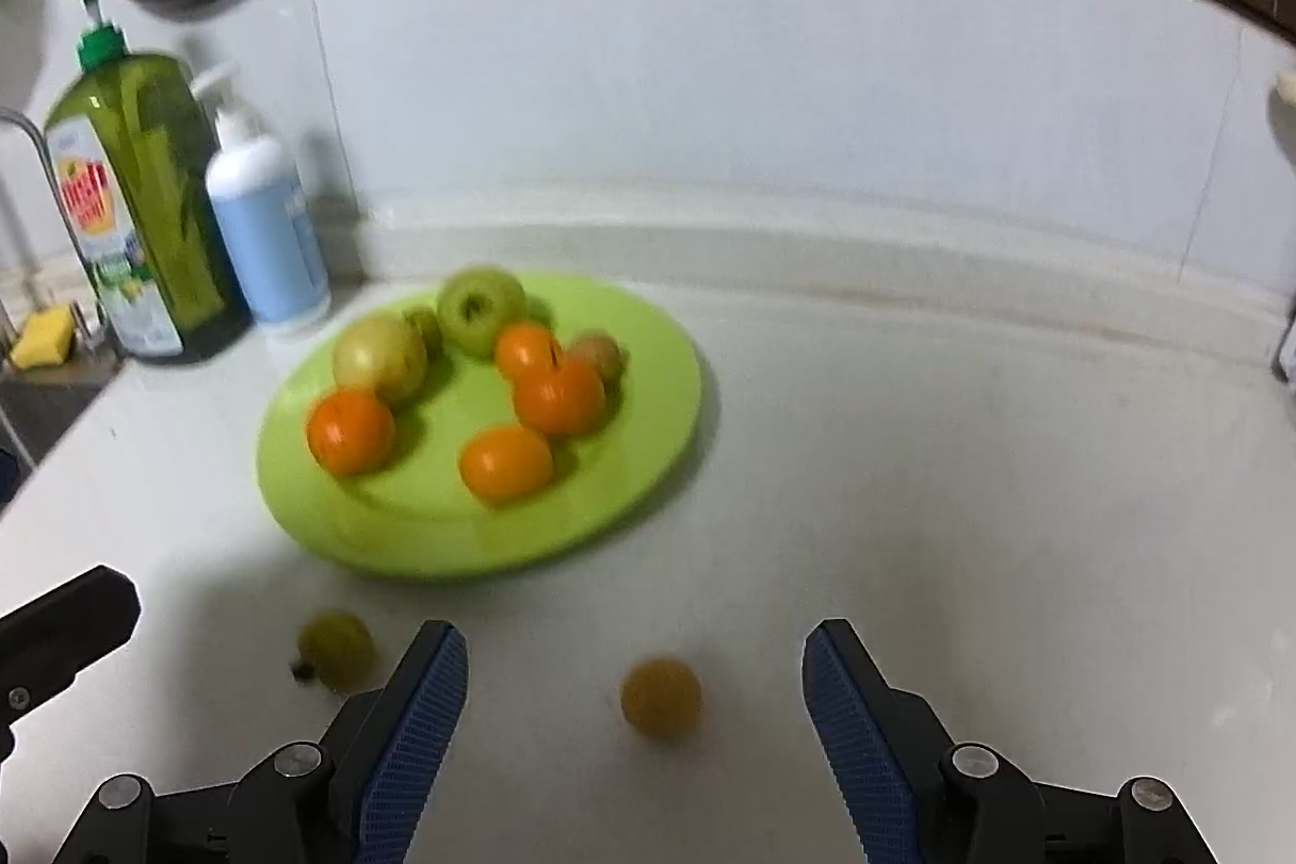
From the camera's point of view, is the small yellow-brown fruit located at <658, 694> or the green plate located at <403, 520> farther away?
the green plate
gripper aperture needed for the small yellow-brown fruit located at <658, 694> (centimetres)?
approximately 2.5 cm
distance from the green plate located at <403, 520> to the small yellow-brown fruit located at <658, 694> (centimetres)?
approximately 13.3 cm
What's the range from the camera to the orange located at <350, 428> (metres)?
approximately 0.267 m
